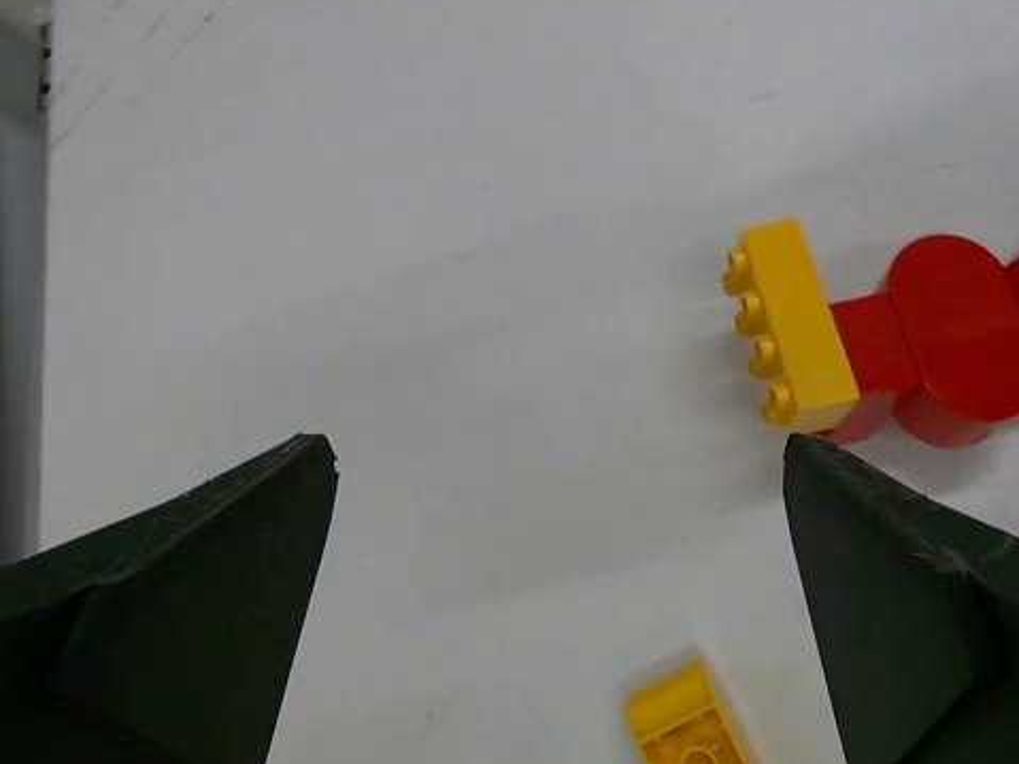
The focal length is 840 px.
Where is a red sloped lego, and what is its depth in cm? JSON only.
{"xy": [958, 311], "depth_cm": 25.4}
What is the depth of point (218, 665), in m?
0.105
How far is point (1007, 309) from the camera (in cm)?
25.3
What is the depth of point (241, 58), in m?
0.467
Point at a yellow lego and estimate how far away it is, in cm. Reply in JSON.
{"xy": [694, 752], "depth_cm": 27.5}
